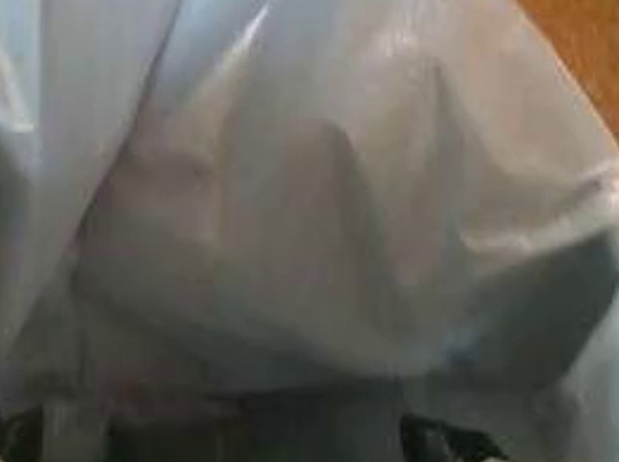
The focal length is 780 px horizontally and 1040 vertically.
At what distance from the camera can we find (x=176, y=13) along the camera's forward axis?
0.178 metres

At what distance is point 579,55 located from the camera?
1.735ft

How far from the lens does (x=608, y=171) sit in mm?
176

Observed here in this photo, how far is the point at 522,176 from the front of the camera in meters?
0.179

